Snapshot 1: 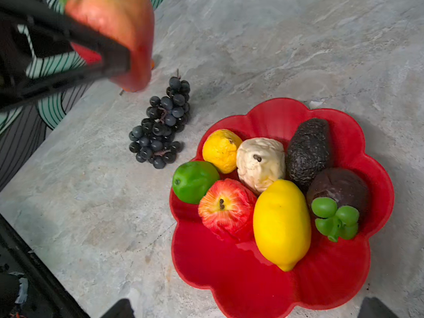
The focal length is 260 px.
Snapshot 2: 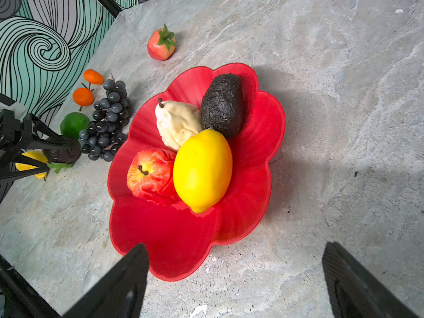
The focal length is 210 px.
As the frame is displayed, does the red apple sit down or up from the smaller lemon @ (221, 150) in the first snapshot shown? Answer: down
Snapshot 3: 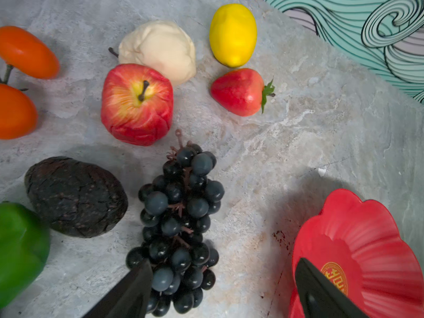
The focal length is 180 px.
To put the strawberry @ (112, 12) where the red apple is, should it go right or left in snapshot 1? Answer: right
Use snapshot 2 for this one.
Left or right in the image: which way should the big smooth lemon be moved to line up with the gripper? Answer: right
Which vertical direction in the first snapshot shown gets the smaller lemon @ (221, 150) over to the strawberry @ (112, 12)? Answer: up
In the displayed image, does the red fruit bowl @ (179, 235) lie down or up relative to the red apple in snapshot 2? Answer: down
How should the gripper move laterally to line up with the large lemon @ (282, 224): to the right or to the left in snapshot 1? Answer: right
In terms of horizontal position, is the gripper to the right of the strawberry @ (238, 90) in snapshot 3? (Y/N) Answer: N
